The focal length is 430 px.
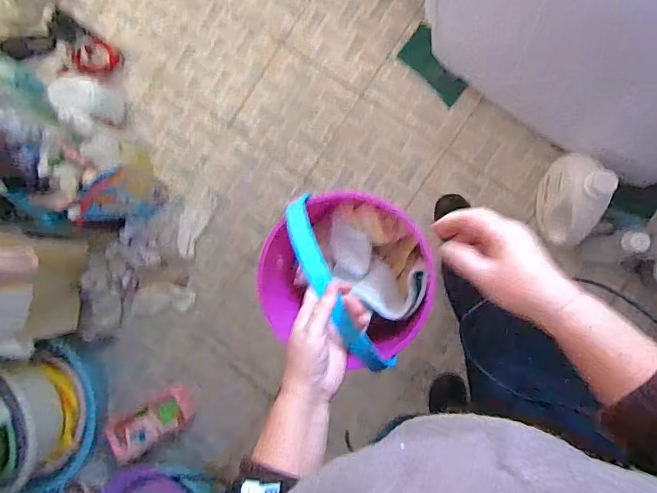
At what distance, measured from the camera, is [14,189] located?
1197mm

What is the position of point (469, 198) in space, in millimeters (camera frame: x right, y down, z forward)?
(386, -130, 1153)

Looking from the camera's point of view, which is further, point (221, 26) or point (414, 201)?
point (221, 26)

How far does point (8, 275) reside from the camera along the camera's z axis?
957 mm

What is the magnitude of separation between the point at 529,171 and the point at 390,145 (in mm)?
385

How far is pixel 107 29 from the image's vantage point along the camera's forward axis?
1391 millimetres

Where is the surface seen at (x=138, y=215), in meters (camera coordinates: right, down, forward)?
(-0.547, -0.090, 1.292)

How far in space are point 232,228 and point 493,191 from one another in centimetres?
76.2

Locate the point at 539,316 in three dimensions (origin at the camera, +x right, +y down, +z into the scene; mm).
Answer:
(168, 55, 334)

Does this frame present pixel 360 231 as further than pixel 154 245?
No

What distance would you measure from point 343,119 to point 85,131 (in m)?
0.696

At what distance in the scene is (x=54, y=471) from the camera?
45.39 inches

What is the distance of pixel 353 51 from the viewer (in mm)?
1243

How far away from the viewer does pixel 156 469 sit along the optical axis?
1.270m

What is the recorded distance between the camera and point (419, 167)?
120.4 cm

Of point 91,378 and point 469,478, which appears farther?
point 91,378

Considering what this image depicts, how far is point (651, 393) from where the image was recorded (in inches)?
11.37

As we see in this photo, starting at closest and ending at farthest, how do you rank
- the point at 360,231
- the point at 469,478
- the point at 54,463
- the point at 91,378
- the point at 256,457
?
the point at 469,478 → the point at 256,457 → the point at 360,231 → the point at 54,463 → the point at 91,378

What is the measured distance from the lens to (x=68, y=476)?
1198mm

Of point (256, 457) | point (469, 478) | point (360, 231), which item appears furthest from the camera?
point (360, 231)

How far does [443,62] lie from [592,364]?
0.951 metres

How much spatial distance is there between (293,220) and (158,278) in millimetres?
947

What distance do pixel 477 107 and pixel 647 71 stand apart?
402 mm
